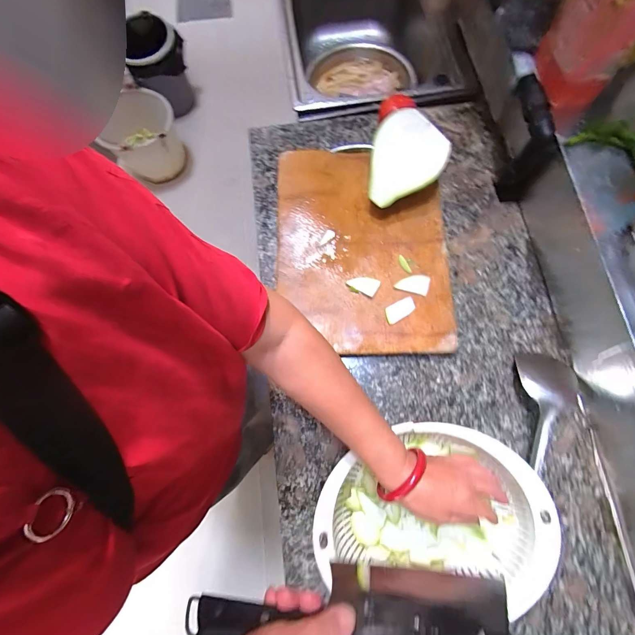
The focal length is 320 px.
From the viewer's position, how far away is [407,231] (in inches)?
22.07

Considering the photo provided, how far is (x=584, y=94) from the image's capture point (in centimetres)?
46.4

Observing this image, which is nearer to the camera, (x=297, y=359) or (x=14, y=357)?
(x=14, y=357)

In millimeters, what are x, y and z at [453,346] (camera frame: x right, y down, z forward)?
(222, 49, 504)

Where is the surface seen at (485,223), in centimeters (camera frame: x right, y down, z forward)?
(31.0, -17.1, 57.2)

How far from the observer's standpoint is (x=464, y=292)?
0.548 metres

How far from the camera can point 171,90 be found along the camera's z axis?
57.47 inches

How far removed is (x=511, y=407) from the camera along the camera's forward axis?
489 millimetres

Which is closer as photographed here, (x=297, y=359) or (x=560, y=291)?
(x=297, y=359)

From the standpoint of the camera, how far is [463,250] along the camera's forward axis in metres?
0.564

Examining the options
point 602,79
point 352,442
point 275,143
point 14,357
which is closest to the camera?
point 14,357

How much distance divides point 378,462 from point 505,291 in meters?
0.388

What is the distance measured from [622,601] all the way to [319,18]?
1494 millimetres

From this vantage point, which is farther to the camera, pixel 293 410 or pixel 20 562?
pixel 293 410

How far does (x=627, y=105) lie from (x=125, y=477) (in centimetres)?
73.7

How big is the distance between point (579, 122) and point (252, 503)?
1.202 metres

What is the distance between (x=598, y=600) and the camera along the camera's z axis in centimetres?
41.2

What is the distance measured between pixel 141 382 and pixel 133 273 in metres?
0.070

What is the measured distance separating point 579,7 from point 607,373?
0.516 meters

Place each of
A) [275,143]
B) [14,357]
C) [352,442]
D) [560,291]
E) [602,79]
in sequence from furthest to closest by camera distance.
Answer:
[275,143], [560,291], [602,79], [352,442], [14,357]

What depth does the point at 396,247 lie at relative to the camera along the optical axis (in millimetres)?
551

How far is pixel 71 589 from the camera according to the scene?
194 millimetres

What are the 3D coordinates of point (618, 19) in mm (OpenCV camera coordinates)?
(359, -353, 369)
